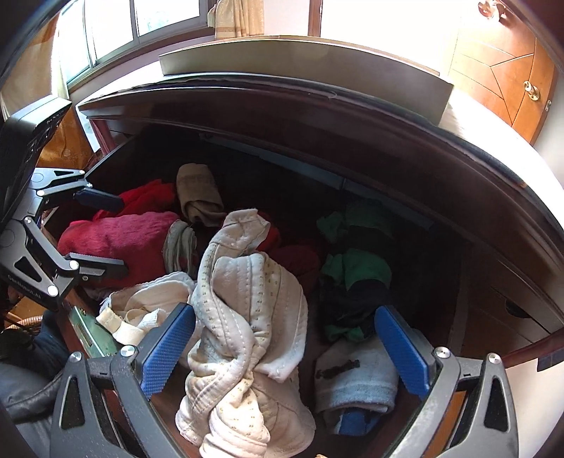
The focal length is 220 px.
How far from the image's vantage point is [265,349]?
99 mm

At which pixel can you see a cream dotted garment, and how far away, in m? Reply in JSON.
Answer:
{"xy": [247, 317], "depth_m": 0.103}

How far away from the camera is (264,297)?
107mm

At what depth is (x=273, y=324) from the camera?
10.8 centimetres

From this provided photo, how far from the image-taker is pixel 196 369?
0.299 ft

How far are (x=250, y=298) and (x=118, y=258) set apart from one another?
4.91 inches

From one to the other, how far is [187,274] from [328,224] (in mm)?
130

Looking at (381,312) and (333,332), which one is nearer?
(381,312)

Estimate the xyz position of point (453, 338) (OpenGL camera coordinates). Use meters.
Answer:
(0.108, -0.061, -0.099)

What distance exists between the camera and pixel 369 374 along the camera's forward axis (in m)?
0.12

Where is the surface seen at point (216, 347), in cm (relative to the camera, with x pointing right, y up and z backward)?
(-3.4, -5.2, -9.5)

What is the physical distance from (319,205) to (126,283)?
0.632 feet

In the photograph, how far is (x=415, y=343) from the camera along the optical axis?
69 mm

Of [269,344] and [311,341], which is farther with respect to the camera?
[311,341]

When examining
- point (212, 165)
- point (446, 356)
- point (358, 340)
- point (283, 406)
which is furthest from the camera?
point (212, 165)

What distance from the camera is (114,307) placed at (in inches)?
5.14

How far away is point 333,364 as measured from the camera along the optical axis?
0.15 meters

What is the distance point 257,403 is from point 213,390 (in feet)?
0.08
